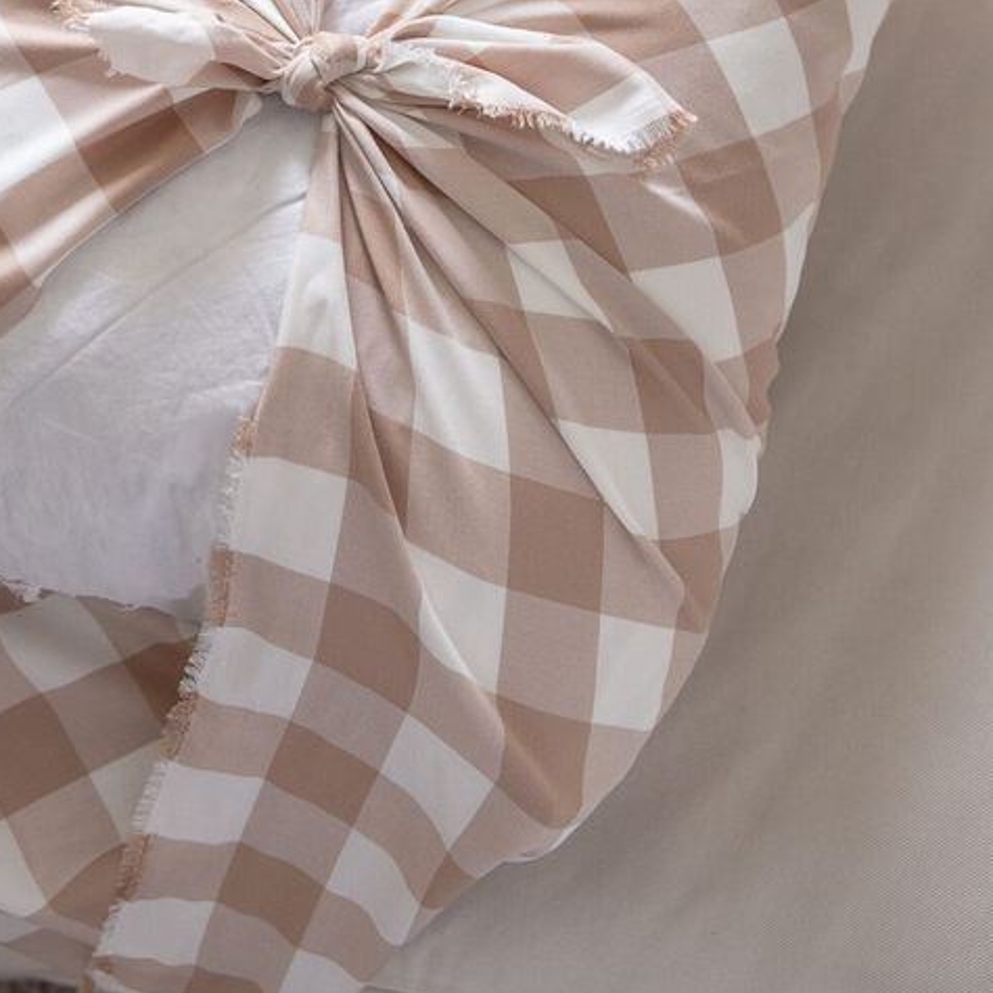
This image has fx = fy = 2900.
Looking at this picture, how long is the fabric bow (meters)? 0.225
What's the 3D distance the fabric bow at (406, 76) to the gingham fabric wrap at (417, 306) (meters)? 0.082
